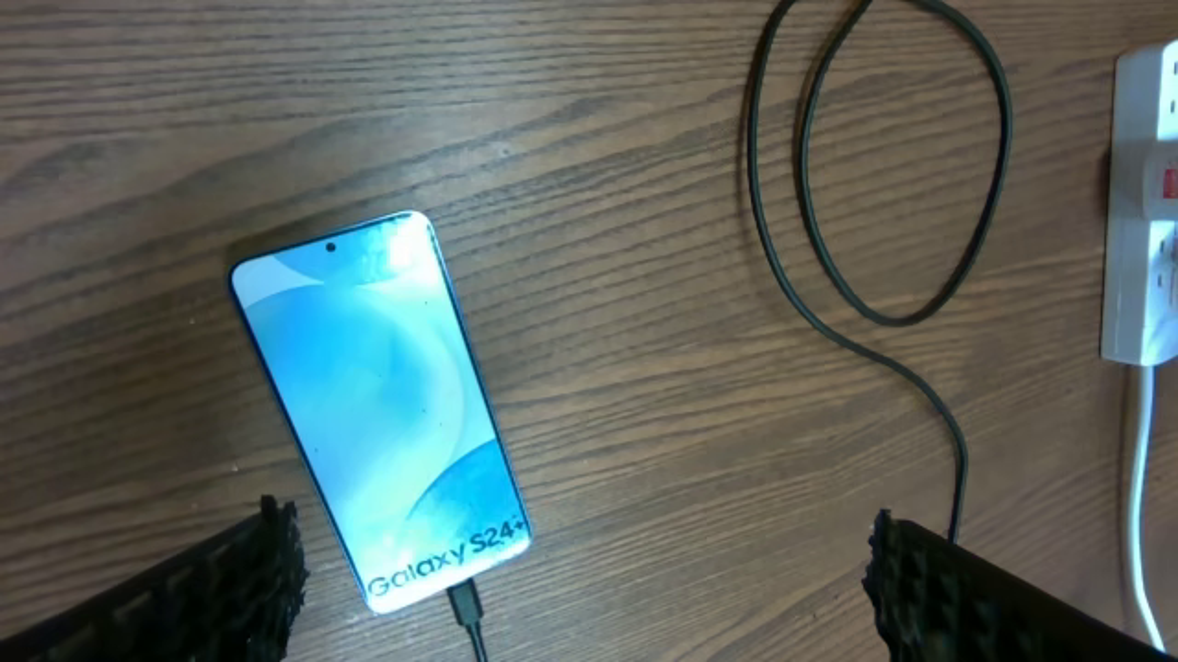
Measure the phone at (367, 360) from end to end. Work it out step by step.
Actual span ~ 15.5 cm
Edge pixels: (324, 237), (448, 586)
Span in the image = sqrt((448 - 324)**2 + (586 - 237)**2) = 370 px
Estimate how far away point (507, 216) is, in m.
0.250
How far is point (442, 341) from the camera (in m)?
0.240
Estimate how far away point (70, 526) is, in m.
0.213
